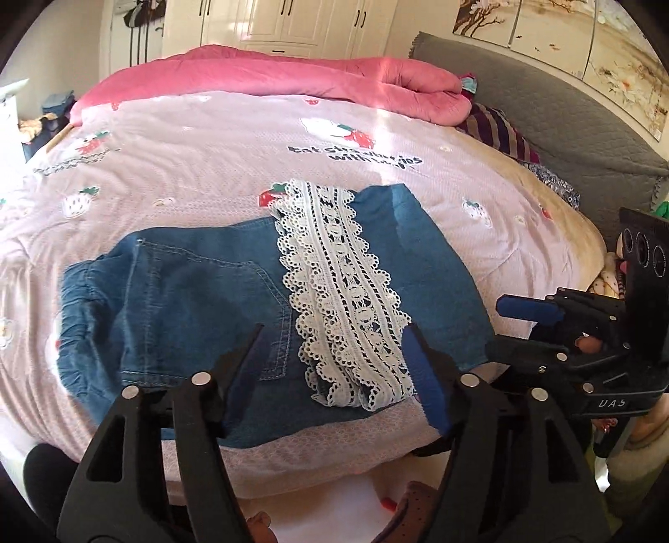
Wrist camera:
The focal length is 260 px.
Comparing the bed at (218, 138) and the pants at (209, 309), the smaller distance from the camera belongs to the pants.
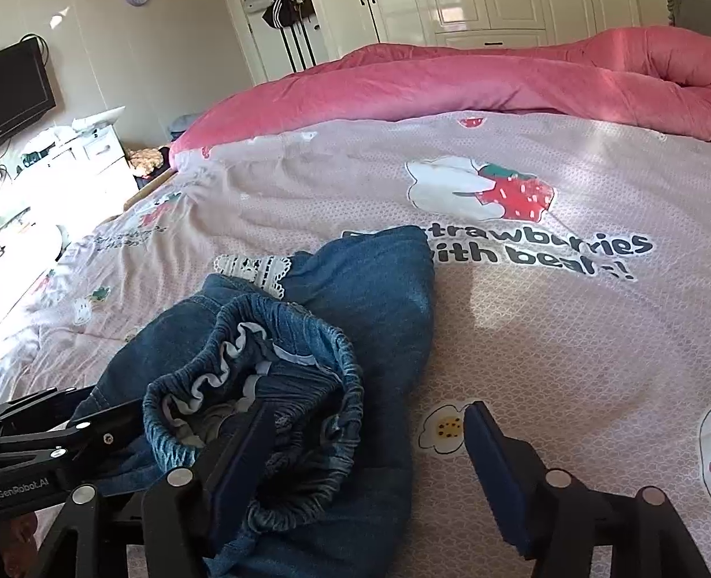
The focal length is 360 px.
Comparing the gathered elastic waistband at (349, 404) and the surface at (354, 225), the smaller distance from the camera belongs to the gathered elastic waistband at (349, 404).
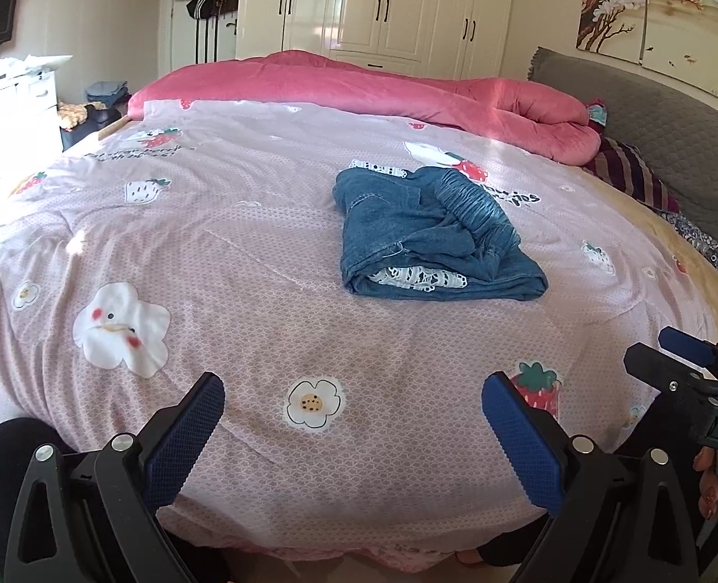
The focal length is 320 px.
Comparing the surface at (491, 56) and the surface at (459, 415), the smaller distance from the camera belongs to the surface at (459, 415).
